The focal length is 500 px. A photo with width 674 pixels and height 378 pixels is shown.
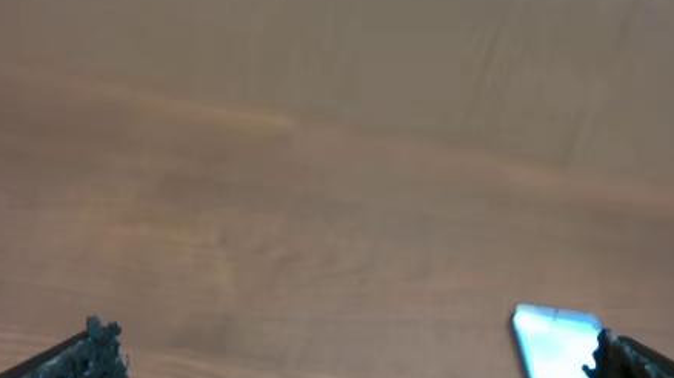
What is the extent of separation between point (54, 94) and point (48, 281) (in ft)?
1.00

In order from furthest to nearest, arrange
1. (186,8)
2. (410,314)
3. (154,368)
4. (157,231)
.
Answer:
(186,8) → (157,231) → (410,314) → (154,368)

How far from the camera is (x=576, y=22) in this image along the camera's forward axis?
0.56 m

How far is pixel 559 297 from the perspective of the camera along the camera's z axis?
43.8 cm

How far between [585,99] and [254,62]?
418mm

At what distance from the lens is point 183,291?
1.240ft

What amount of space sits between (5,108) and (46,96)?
4.7cm

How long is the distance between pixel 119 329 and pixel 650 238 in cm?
53.9

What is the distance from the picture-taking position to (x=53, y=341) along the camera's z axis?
0.33 metres

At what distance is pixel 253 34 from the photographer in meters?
0.60

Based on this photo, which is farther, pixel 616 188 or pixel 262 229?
pixel 616 188

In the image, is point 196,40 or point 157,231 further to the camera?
point 196,40

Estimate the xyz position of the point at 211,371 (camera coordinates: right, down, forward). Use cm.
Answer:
(-8.0, 11.7, 32.7)

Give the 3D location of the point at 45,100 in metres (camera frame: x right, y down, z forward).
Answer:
(-0.326, -0.100, 0.574)

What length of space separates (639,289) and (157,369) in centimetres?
42.9

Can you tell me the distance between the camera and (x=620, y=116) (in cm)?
62.1

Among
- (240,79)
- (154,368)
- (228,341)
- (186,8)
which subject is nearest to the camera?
(154,368)

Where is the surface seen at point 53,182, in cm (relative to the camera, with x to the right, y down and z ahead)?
(-25.3, -0.6, 45.9)

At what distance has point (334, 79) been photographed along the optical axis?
624mm

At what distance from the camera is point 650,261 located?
1.654 feet

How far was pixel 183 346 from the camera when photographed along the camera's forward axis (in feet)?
1.11

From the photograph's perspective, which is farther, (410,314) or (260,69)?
(260,69)

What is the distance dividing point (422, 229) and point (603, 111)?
32.2 centimetres
